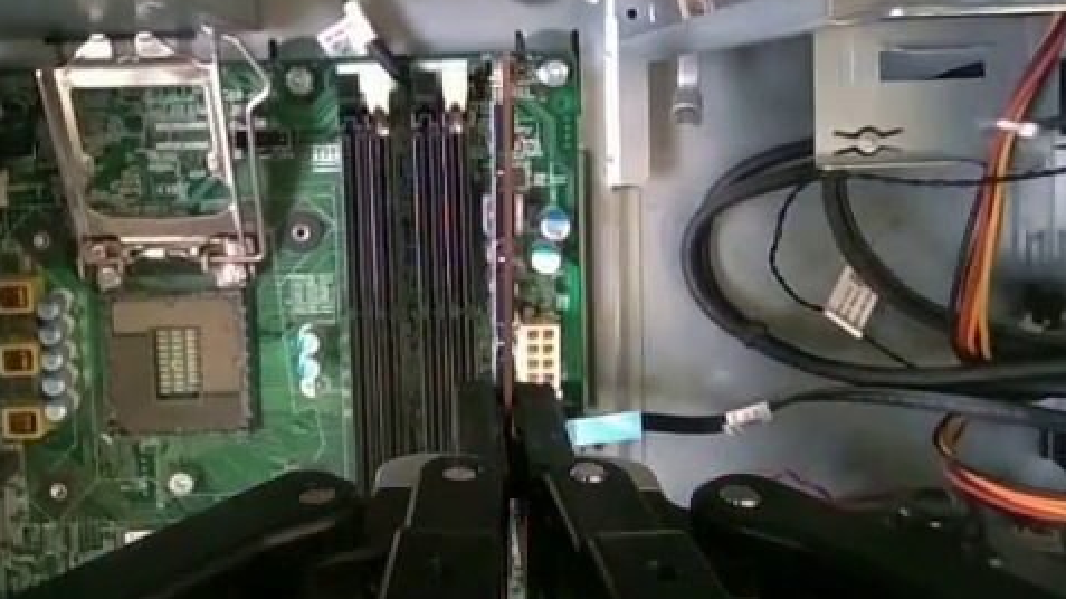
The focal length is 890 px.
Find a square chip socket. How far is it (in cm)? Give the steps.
Pixel: (177, 347)
Edge pixels: (107, 367), (247, 361)
Apparent size = √((247 − 107)² + (367 − 361)²) = 140 px
Actual size ≈ 4.1 cm
Distance = focal length × actual size / apparent size = 890 × 4.1 / 140 = 26.1 cm
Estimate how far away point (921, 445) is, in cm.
27.3
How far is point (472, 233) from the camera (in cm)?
24.9
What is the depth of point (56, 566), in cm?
26.3
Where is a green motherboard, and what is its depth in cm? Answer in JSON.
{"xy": [32, 414], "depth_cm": 25.1}
